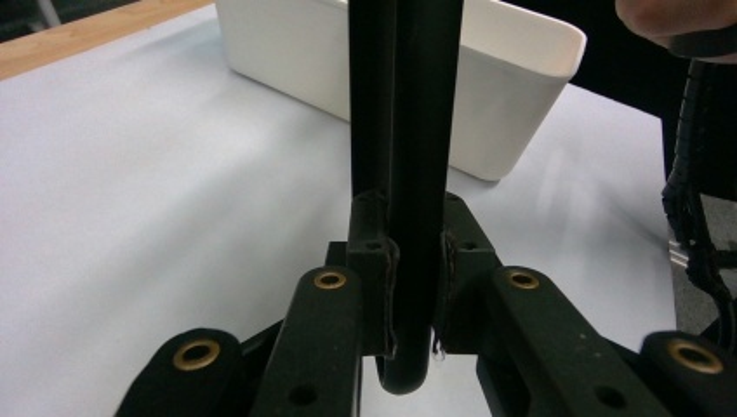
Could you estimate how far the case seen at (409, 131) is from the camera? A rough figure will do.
0.08 m
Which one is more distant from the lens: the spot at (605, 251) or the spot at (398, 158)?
the spot at (605, 251)
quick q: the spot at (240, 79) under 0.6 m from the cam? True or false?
true
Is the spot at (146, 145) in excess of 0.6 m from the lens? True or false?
false
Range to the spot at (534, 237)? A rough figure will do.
0.26 m
